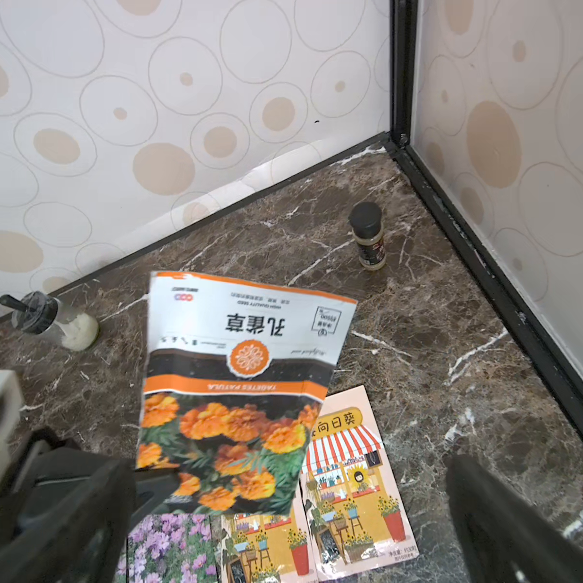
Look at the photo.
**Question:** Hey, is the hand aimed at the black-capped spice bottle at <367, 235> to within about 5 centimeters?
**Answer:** No.

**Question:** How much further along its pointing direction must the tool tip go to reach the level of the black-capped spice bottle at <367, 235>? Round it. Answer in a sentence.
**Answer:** Measured along the approach axis, the fingertips are short of the black-capped spice bottle at <367, 235> by 14 inches.

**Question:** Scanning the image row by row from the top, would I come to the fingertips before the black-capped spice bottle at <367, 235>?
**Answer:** No.

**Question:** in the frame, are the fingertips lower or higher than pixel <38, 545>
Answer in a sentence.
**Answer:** The fingertips are higher in the frame.

